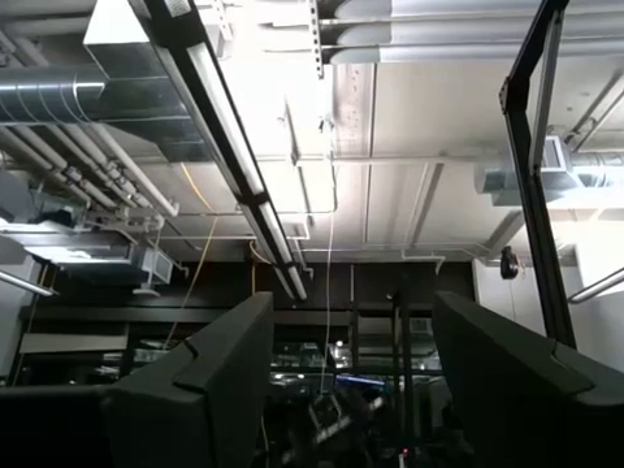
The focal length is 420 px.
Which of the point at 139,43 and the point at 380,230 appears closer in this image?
the point at 139,43

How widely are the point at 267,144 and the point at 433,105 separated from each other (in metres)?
1.129

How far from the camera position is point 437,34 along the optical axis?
1.700m

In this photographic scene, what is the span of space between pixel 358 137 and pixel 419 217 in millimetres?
1316

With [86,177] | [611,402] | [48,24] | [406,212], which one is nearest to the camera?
[611,402]

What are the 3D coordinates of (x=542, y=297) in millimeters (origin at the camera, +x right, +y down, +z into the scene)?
(434, 118, 778)

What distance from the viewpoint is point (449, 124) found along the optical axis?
276.1cm

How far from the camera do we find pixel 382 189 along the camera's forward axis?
3.517 m

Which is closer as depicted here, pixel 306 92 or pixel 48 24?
pixel 48 24

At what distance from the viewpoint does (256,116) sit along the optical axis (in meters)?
2.662

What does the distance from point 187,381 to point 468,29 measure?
194.0 cm

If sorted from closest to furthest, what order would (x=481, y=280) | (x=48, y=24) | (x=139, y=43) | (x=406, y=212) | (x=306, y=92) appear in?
1. (x=139, y=43)
2. (x=48, y=24)
3. (x=306, y=92)
4. (x=406, y=212)
5. (x=481, y=280)

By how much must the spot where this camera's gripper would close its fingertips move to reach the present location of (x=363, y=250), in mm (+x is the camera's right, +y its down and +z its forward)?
(545, 155, 4443)

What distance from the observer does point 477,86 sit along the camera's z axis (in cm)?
245.8

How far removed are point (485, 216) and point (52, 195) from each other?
3797 mm

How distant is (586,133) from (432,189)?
1149 mm

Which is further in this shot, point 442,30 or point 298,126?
point 298,126

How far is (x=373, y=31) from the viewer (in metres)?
1.724

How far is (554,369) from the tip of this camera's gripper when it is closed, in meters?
0.052

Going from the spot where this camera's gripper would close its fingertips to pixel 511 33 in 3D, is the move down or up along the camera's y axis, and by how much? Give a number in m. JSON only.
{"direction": "up", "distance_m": 0.820}

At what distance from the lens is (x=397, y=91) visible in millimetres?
2519

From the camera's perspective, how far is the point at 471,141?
114.35 inches

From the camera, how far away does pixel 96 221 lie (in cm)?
362.4

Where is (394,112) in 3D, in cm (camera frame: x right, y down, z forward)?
(52.7, -77.4, 268.1)

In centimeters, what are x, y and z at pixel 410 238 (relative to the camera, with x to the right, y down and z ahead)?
(101.5, 4.7, 433.6)

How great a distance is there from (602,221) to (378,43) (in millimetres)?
2885

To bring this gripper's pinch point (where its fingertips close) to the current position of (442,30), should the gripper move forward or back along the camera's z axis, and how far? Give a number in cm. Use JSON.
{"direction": "forward", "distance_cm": 158.8}
